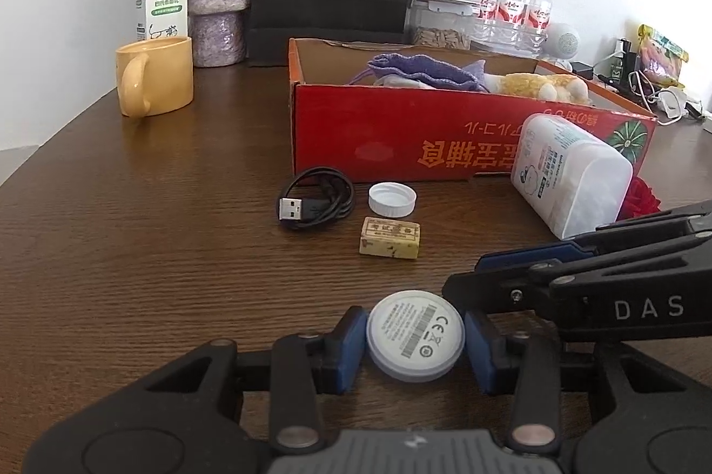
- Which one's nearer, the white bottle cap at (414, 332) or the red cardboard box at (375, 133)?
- the white bottle cap
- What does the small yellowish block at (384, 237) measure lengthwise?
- about 3.1 cm
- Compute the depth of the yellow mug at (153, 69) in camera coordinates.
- about 33.9 cm
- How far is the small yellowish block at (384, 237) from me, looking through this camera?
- about 21.3 cm
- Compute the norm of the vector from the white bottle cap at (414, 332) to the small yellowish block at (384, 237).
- about 7.3 cm
